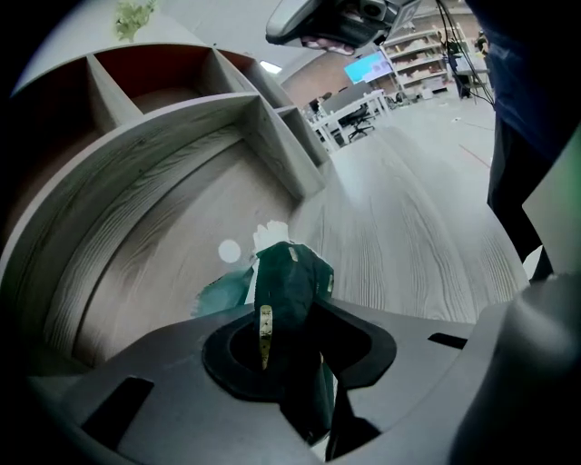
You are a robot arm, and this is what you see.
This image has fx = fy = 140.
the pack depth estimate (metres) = 0.10
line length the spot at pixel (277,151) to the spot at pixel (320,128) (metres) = 2.32
